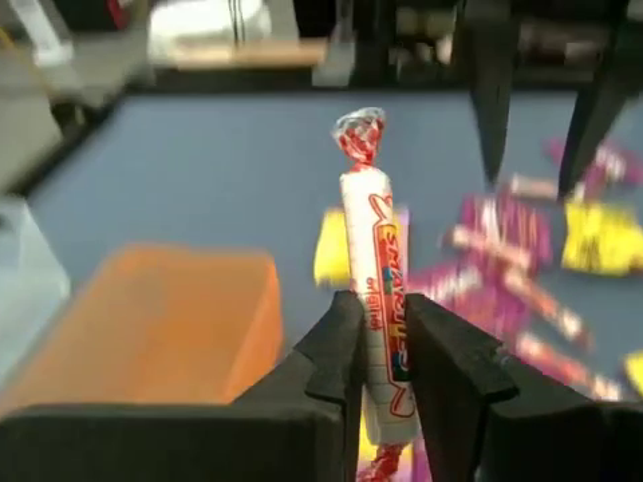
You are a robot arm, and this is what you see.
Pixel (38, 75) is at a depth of 336 centimeters.
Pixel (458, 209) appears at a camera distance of 40 centimeters.
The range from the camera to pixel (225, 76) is 65 centimeters.
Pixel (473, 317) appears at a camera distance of 31 centimeters.
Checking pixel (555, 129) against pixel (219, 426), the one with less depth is pixel (219, 426).
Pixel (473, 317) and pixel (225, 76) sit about 52 centimeters from each other.
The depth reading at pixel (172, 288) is 33 centimeters.
